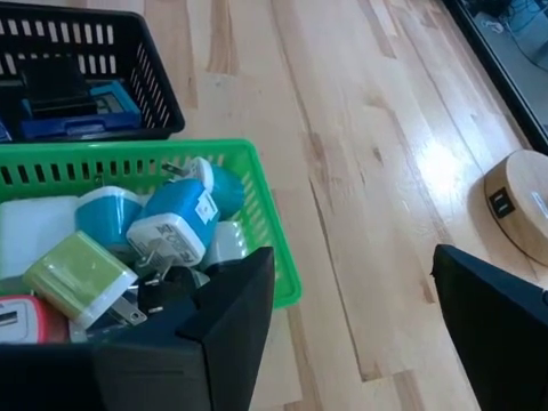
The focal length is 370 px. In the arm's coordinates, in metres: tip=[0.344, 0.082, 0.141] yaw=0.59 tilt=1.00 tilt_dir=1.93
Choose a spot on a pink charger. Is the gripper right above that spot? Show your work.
Pink charger: pixel (15, 319)
Going straight down, the gripper lands at: (258, 367)
Gap right in the picture: about -0.113 m
Gap up in the picture: about 0.000 m
Picture right, in the arm's axes = (cos(yaw), sin(yaw)) = (cos(0.59), sin(0.59)) = (0.831, 0.556)
Picture up, in the arm's axes = (-sin(yaw), cos(yaw)) = (-0.556, 0.831)
Move = gap right * picture right + gap up * picture up = -0.113 * (0.831, 0.556) + 0.000 * (-0.556, 0.831) = (-0.094, -0.063) m
Target = tip + move = (0.344, 0.082) + (-0.094, -0.063) = (0.250, 0.019) m
Length of the move = sqrt((-0.094)^2 + (-0.063)^2) = 0.113 m
Lined up (within 0.02 m)? 0.113 >= 0.02, so no
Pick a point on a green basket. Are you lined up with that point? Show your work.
Green basket: pixel (13, 171)
Going straight down, the gripper lands at: (258, 367)
Gap right in the picture: about -0.147 m
Gap up in the picture: about 0.074 m
Picture right, in the arm's axes = (cos(yaw), sin(yaw)) = (cos(0.59), sin(0.59)) = (0.831, 0.556)
Picture up, in the arm's axes = (-sin(yaw), cos(yaw)) = (-0.556, 0.831)
Move = gap right * picture right + gap up * picture up = -0.147 * (0.831, 0.556) + 0.074 * (-0.556, 0.831) = (-0.163, -0.020) m
Target = tip + move = (0.344, 0.082) + (-0.163, -0.020) = (0.181, 0.062) m
Length of the move = sqrt((-0.163)^2 + (-0.020)^2) = 0.164 m
Lined up (within 0.02 m)? 0.164 >= 0.02, so no
